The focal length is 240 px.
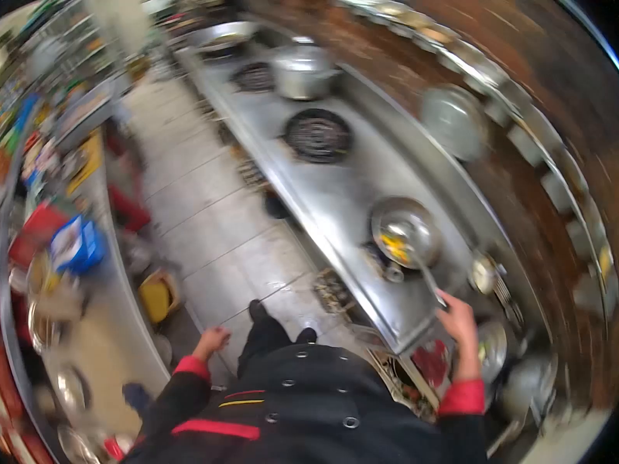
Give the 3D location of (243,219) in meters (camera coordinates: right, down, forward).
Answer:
(-0.488, -0.090, 1.714)

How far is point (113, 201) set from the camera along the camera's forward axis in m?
1.116

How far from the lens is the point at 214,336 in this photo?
615mm

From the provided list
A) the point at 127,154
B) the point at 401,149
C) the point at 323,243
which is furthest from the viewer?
the point at 127,154

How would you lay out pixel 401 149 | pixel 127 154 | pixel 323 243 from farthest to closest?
1. pixel 127 154
2. pixel 401 149
3. pixel 323 243

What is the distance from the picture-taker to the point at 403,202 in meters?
0.829

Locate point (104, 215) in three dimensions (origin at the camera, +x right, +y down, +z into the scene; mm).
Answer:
(-848, -69, 716)

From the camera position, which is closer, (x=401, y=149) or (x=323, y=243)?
(x=323, y=243)

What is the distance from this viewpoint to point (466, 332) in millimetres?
413

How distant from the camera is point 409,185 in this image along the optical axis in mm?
1102

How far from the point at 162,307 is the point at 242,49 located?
1.686 meters

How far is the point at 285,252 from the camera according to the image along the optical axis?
164.4cm

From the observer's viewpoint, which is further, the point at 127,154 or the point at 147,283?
the point at 127,154

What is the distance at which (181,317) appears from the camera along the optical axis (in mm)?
1154

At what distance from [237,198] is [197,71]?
104.9 cm

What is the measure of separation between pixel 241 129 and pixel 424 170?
2.889 ft

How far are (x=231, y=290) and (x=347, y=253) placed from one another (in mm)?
977

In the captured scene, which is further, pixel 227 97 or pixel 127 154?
pixel 127 154

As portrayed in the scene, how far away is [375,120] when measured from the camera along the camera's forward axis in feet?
3.475

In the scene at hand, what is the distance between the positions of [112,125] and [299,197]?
1.582 metres

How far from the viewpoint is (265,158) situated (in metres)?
0.950

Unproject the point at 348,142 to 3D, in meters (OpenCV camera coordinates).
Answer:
(0.187, -0.425, 1.070)

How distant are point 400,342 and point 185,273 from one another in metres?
1.346
